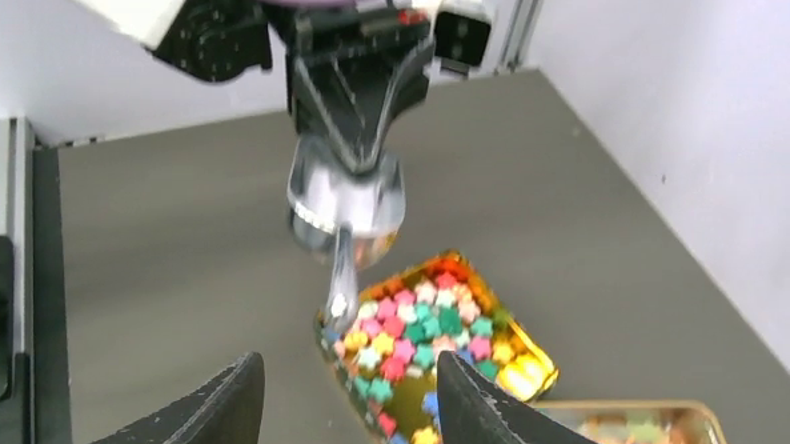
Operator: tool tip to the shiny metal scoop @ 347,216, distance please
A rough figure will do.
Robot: 14 cm
